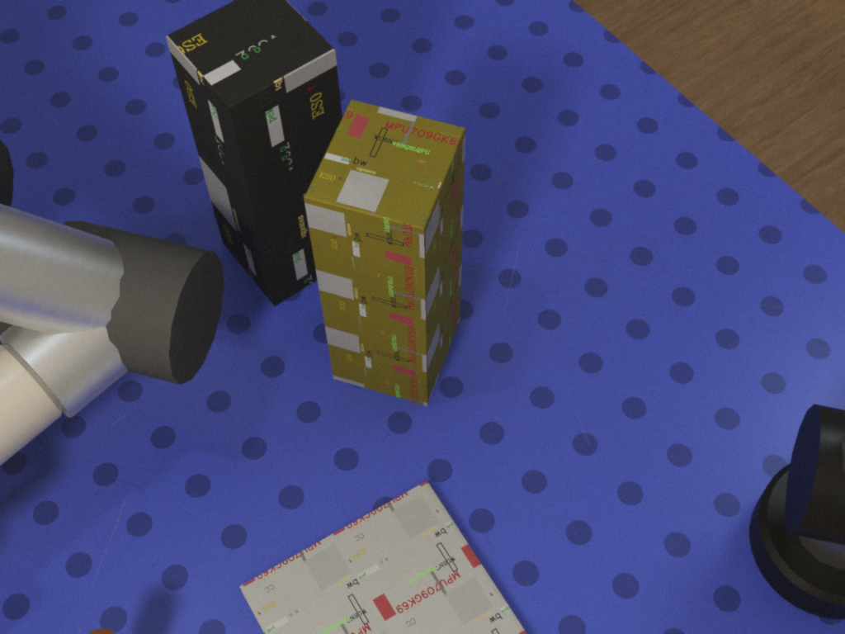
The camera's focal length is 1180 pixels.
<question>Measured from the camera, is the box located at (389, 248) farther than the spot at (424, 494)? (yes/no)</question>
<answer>No.</answer>
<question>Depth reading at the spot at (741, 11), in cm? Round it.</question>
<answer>223</answer>
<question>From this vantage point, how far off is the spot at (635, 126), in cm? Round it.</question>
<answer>94</answer>
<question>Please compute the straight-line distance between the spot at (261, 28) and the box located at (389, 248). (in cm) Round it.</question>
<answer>16</answer>
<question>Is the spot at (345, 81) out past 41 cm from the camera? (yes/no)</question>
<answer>Yes.</answer>
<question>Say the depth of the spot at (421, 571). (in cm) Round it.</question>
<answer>74</answer>
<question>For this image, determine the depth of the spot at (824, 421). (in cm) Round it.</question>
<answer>65</answer>
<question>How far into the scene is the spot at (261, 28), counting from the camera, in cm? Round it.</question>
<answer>70</answer>
